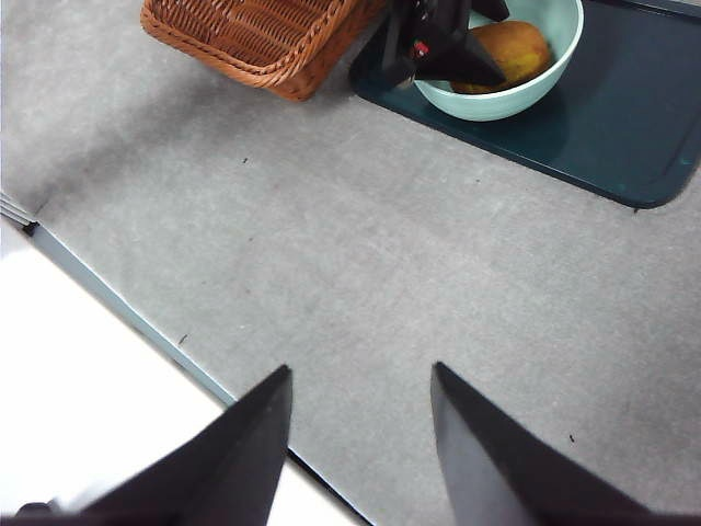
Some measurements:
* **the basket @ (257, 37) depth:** 47.1 centimetres
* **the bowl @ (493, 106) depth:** 32.6 centimetres
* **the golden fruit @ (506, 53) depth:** 33.6 centimetres
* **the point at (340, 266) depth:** 36.3 centimetres
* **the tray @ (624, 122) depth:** 34.2 centimetres
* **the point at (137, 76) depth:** 50.8 centimetres
